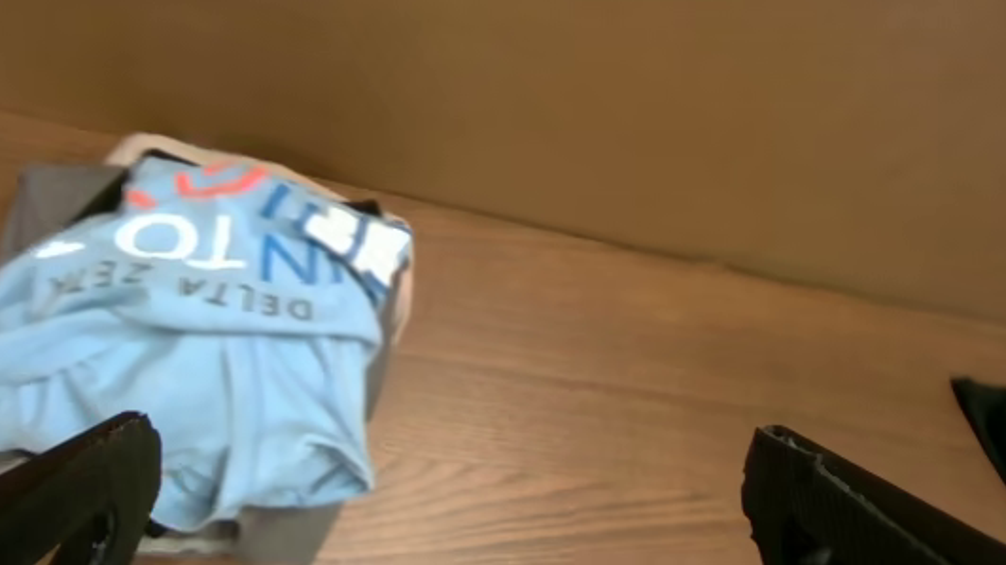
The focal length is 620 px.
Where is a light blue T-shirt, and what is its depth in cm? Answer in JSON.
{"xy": [186, 312], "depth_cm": 32.1}
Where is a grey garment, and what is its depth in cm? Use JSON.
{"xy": [275, 537], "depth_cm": 40.5}
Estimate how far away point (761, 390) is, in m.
0.664
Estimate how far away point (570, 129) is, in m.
0.535
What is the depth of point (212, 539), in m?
0.374
